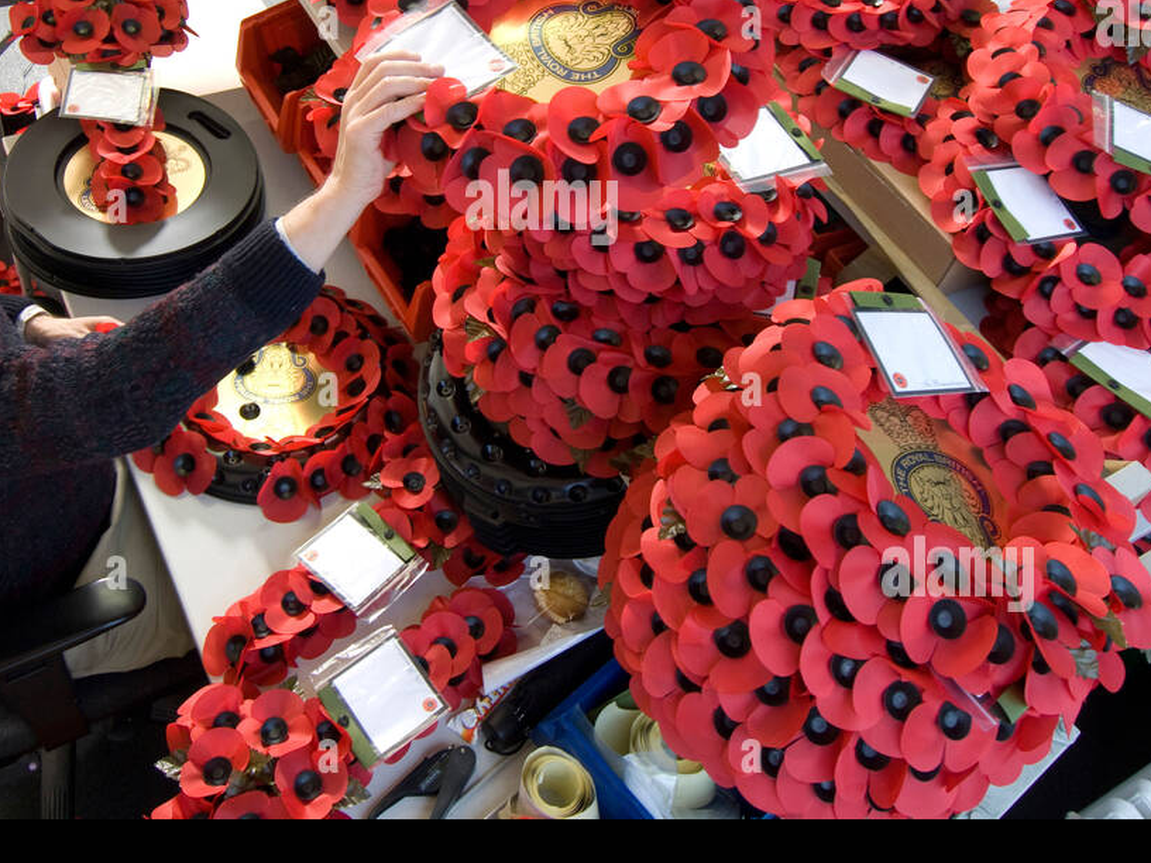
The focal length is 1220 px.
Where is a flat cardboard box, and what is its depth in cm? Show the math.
Pixel: (896, 217)
Edges: (824, 138), (962, 286)
Size in pixels = sqrt((962 - 824)^2 + (286 - 138)^2) = 202 px
True size: about 20.2 cm
Distance from the camera = focal length * true size / size in pixels = 1220 * 20.2 / 202 = 122.0 cm
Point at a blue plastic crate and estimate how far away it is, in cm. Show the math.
Pixel: (586, 742)
Edges: (579, 687), (614, 817)
Size in pixels = sqrt((614 - 579)^2 + (817 - 687)^2) = 135 px
True size: about 12.1 cm
Distance from the camera = focal length * true size / size in pixels = 1220 * 12.1 / 135 = 109.3 cm
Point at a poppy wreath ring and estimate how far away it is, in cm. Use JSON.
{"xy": [848, 591], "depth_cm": 76.3}
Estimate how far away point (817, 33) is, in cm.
124.9
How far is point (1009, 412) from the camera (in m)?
0.900
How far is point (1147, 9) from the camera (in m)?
1.172
